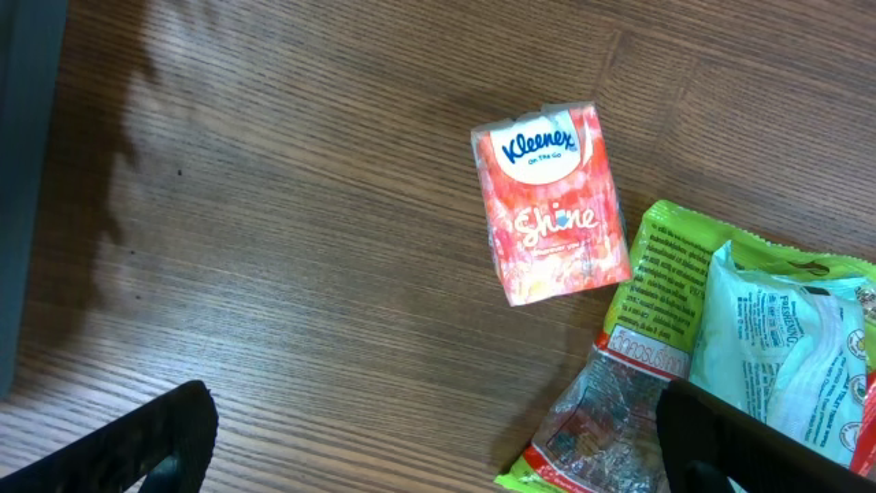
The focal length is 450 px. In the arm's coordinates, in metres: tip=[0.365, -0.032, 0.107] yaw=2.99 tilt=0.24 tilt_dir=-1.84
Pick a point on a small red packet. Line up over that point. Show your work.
Small red packet: pixel (557, 244)
Where the gripper would land: (430, 262)
Offset right in the image ≈ 0.051 m
Offset up in the image ≈ 0.017 m
Image right, in the arm's axes = (cos(yaw), sin(yaw)) = (cos(2.99), sin(2.99)) = (-0.989, 0.151)
Image up, in the arm's axes = (-sin(yaw), cos(yaw)) = (-0.151, -0.989)
Move = offset right · image right + offset up · image up = 0.051 · (-0.989, 0.151) + 0.017 · (-0.151, -0.989) = (-0.053, -0.009) m
Target = tip + move = (0.365, -0.032) + (-0.053, -0.009) = (0.312, -0.041) m
Distance to move = √((-0.053)² + (-0.009)²) = 0.054 m
Lined up before the move (within 0.02 m)? 0.054 ≥ 0.02, so no
